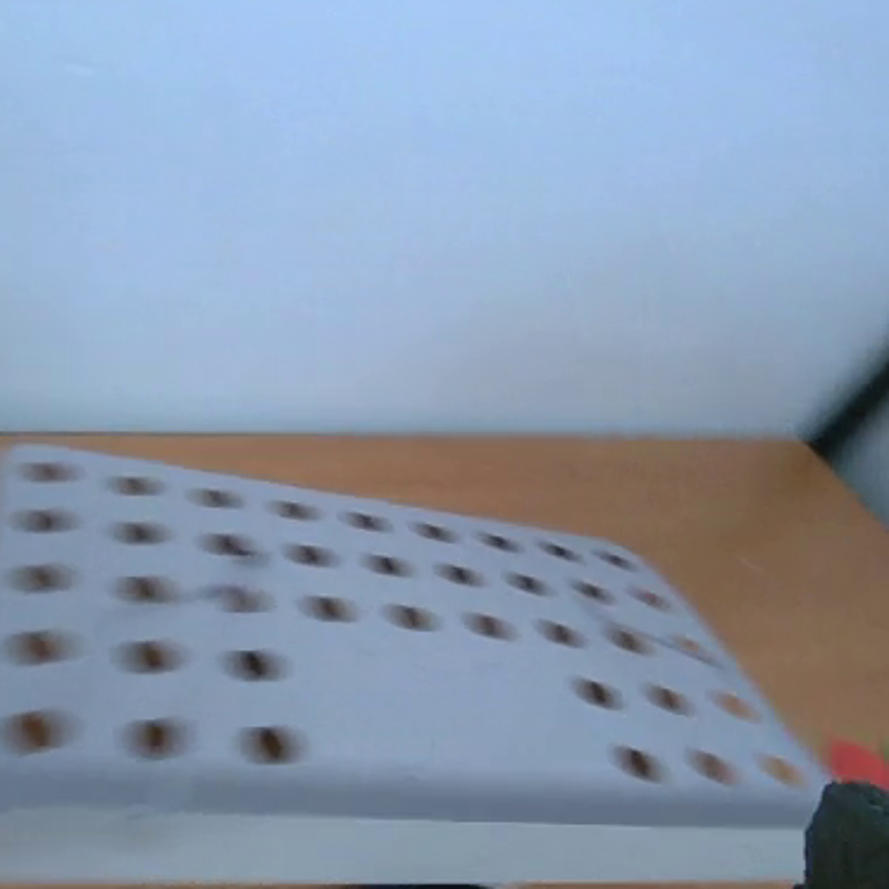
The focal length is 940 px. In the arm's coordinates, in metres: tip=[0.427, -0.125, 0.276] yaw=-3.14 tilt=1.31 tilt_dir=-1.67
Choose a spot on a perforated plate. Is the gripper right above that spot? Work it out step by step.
Perforated plate: at (356, 666)
Going straight down, the gripper lands: below the image
Error right in the image ≈ 0.076 m
Error up in the image ≈ 0.199 m
Image right, in the arm's axes = (cos(yaw), sin(yaw)) = (cos(-3.14), sin(-3.14)) = (-1.000, -0.002)
Image up, in the arm's axes = (-sin(yaw), cos(yaw)) = (0.002, -1.000)
Move = error right × image right + error up × image up = 0.076 × (-1.000, -0.002) + 0.199 × (0.002, -1.000) = (-0.076, -0.199) m
New position = tip + move = (0.427, -0.125) + (-0.076, -0.199) = (0.351, -0.324) m
Length of the move = √((-0.076)² + (-0.199)²) = 0.213 m
Lined up (within 0.02 m)? 0.213 ≥ 0.02, so no
